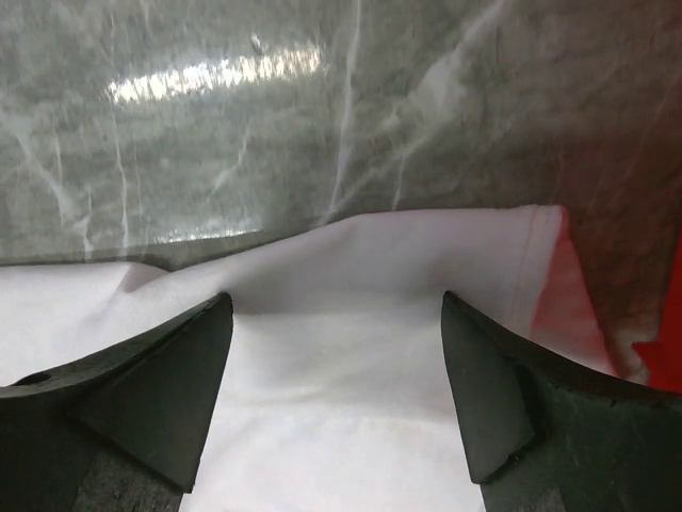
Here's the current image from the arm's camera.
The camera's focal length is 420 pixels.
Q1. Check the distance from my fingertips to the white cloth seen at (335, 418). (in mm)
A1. ~58 millimeters.

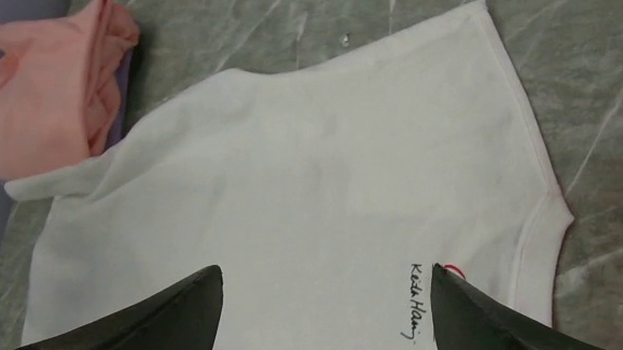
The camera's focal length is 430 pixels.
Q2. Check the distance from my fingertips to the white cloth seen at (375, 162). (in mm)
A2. ~245 millimeters.

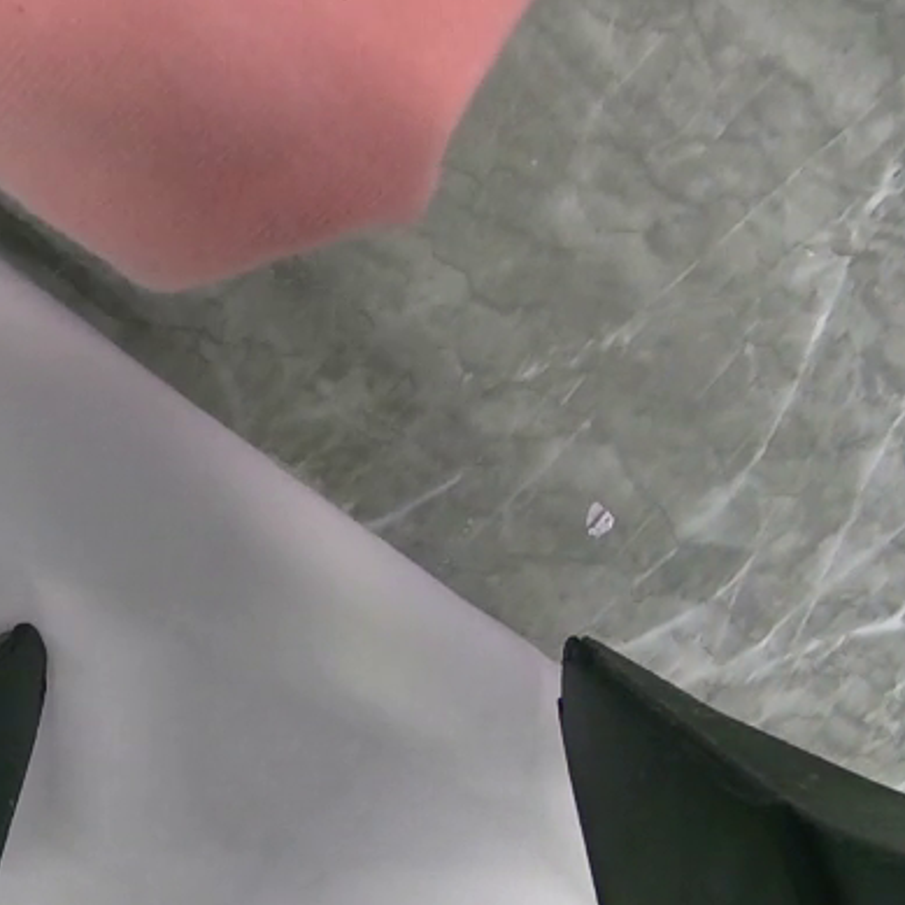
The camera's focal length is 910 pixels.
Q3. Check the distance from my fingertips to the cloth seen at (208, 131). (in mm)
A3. ~92 millimeters.

